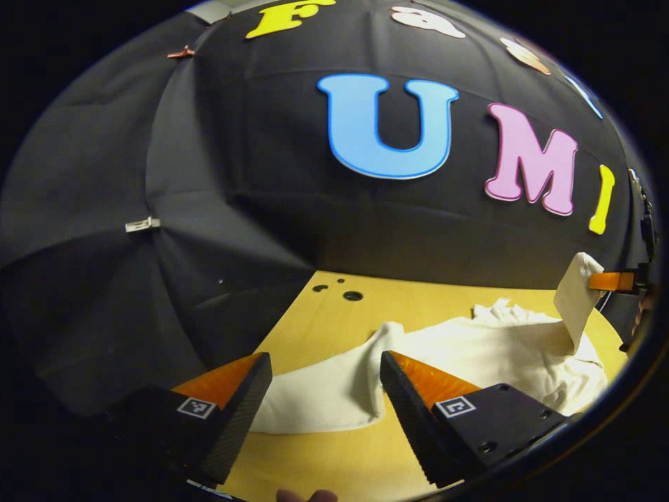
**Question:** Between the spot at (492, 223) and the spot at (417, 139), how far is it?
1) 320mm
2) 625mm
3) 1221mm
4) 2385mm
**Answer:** 1

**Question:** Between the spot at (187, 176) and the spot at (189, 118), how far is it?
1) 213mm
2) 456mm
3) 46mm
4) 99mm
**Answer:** 1

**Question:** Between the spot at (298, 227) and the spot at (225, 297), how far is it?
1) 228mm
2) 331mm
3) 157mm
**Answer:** 2

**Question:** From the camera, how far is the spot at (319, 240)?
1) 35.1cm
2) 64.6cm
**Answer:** 2

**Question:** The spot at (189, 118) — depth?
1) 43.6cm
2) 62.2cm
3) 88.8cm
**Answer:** 1

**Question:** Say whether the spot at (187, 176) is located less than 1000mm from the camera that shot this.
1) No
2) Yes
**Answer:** 2

